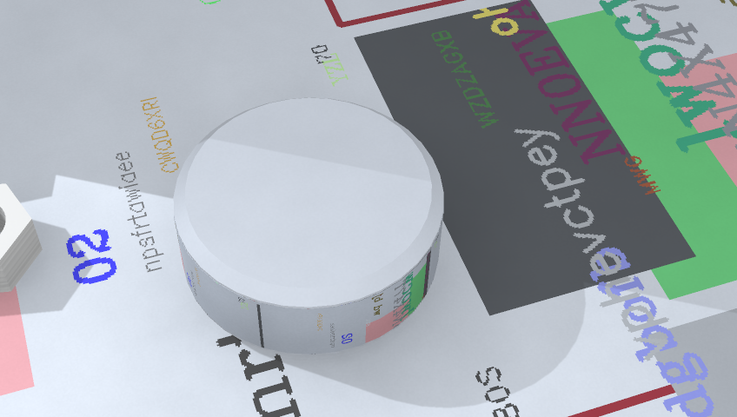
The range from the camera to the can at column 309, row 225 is 0.348 m.
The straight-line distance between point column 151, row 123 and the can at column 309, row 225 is 0.102 m.
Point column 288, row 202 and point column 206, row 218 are 0.026 m apart.
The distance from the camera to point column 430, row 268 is 0.361 m.
